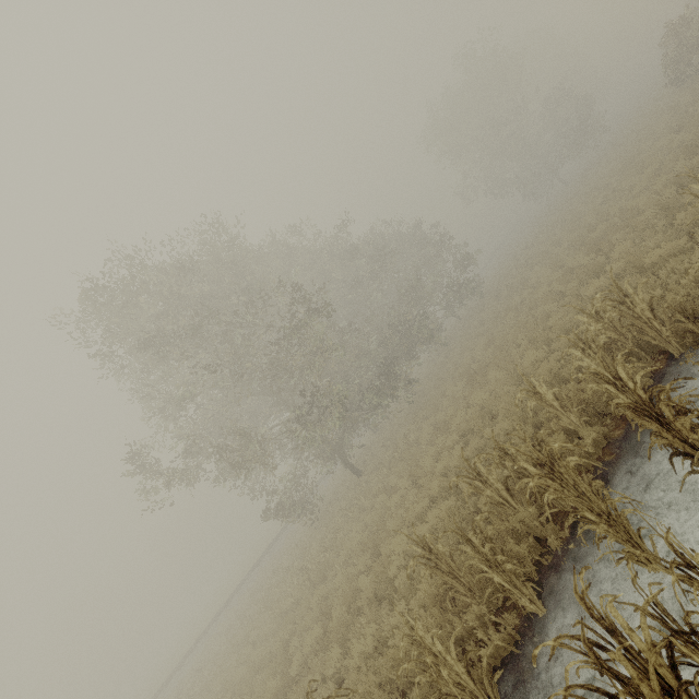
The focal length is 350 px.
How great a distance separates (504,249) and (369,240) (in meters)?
33.6

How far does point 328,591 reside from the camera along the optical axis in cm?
1145

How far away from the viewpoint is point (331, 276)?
26.0m

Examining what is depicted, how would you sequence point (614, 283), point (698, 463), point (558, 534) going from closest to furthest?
point (698, 463) → point (558, 534) → point (614, 283)

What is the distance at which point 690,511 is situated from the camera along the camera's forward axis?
4.40 meters

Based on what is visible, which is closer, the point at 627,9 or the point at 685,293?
the point at 685,293

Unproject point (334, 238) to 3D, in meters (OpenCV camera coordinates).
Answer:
(-1.04, -7.83, 24.69)

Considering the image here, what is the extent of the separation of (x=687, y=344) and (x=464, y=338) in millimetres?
17968

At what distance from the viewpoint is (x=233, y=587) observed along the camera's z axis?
3391cm

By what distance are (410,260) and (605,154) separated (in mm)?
19134

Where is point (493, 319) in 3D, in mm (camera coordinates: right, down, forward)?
(8309, -1738, 20219)

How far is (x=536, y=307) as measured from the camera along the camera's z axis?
587 inches

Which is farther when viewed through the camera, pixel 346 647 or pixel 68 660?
pixel 68 660

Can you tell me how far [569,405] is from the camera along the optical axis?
679 cm

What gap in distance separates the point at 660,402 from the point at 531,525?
114 inches

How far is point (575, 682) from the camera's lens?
4.09m

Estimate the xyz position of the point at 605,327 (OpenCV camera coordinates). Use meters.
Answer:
(4.69, -0.41, 6.39)

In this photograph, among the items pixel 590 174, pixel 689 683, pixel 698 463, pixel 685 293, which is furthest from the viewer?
pixel 590 174

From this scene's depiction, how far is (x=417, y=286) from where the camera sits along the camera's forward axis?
25.1 m

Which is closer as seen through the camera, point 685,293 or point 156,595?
point 685,293

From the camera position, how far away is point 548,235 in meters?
25.6
